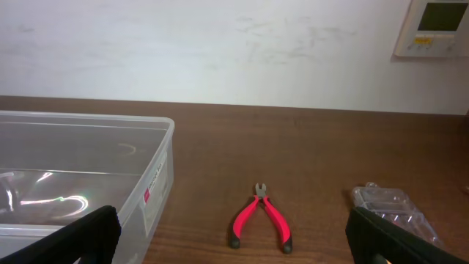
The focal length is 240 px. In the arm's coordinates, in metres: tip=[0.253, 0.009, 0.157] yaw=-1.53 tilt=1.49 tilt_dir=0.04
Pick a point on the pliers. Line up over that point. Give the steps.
Pliers: at (261, 198)
Going straight down, the gripper lands: below the picture
Gap right in the picture ~ 0.042 m
Gap up in the picture ~ 0.177 m
Picture right, in the arm's axes = (cos(yaw), sin(yaw)) = (cos(-1.53), sin(-1.53)) = (0.041, -0.999)
Picture up, in the arm's axes = (-sin(yaw), cos(yaw)) = (0.999, 0.041)
Move = gap right * picture right + gap up * picture up = 0.042 * (0.041, -0.999) + 0.177 * (0.999, 0.041) = (0.179, -0.035) m
New position = tip + move = (0.253, 0.009) + (0.179, -0.035) = (0.432, -0.026) m
Length of the move = sqrt(0.179**2 + (-0.035)**2) = 0.182 m
Lined up to begin with (within 0.02 m)? 0.182 >= 0.02, so no
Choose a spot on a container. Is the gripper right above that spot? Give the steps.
Container: at (85, 161)
Going straight down, the gripper lands: below the picture
Gap right in the picture ~ -0.226 m
Gap up in the picture ~ 0.227 m
Picture right, in the arm's axes = (cos(yaw), sin(yaw)) = (cos(-1.53), sin(-1.53)) = (0.041, -0.999)
Picture up, in the arm's axes = (-sin(yaw), cos(yaw)) = (0.999, 0.041)
Move = gap right * picture right + gap up * picture up = -0.226 * (0.041, -0.999) + 0.227 * (0.999, 0.041) = (0.218, 0.235) m
New position = tip + move = (0.253, 0.009) + (0.218, 0.235) = (0.471, 0.244) m
Length of the move = sqrt(0.218**2 + 0.235**2) = 0.321 m
Lined up (within 0.02 m)? 0.321 >= 0.02, so no
